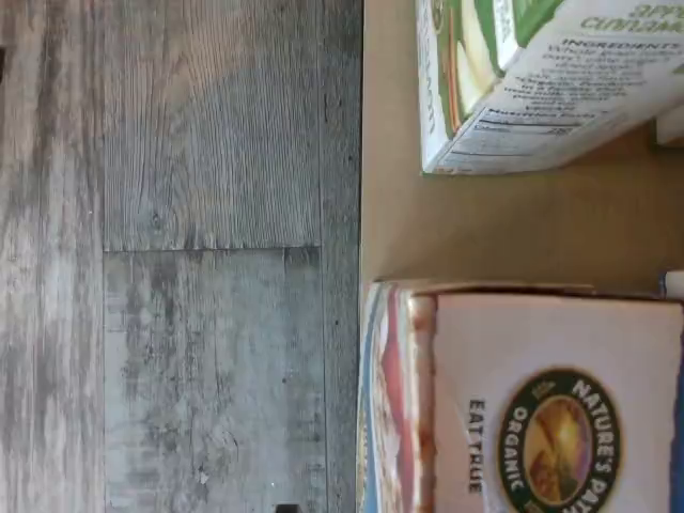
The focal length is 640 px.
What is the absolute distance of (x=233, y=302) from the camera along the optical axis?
391 mm

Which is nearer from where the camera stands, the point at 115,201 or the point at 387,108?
the point at 387,108

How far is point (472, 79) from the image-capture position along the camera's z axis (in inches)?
7.37

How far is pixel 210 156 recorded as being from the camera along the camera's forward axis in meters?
0.40

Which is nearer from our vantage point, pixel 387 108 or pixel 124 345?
pixel 387 108

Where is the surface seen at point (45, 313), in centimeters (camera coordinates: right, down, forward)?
(-18.6, 2.8, 39.4)

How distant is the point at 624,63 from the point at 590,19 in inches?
1.10

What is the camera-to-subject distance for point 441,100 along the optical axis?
0.777 feet

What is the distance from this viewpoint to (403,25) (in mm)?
313

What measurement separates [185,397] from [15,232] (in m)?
0.14

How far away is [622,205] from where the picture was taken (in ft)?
1.01

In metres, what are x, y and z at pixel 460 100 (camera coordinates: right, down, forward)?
(0.035, -0.053, 0.206)

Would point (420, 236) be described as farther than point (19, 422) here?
No

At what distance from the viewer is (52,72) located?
400 millimetres

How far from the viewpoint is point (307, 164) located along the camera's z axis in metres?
0.39

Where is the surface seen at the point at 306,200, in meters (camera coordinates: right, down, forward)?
(-0.027, -0.041, 0.392)

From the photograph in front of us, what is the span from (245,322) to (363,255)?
0.11 metres

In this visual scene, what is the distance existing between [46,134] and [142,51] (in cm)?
7.8

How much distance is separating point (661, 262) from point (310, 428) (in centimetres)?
21.3

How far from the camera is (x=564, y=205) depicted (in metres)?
0.31

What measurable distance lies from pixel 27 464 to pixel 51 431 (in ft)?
0.08
